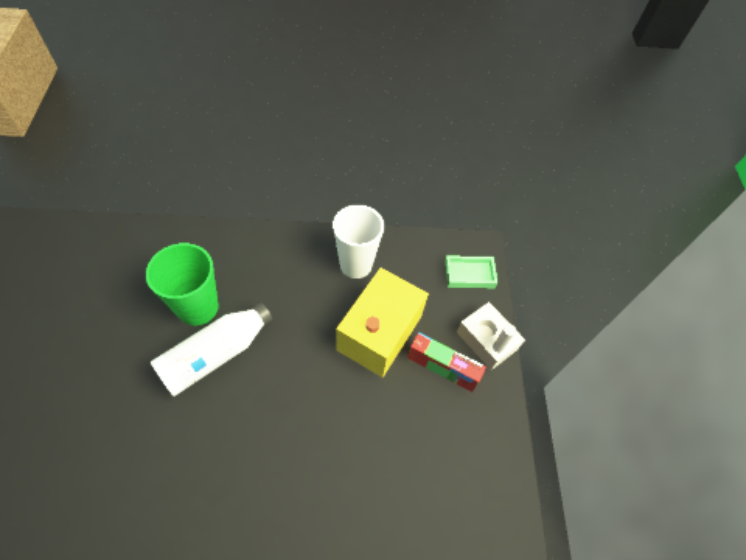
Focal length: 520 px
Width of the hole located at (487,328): 0.025 meters
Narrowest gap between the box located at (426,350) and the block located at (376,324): 0.013 meters
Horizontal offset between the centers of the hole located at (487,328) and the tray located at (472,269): 0.102 meters
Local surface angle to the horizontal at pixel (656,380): 90 degrees
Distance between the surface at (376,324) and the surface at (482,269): 0.220 meters
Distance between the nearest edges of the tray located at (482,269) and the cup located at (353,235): 0.107 meters
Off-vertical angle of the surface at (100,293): 90 degrees
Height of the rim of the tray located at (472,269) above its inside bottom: 0.010 meters
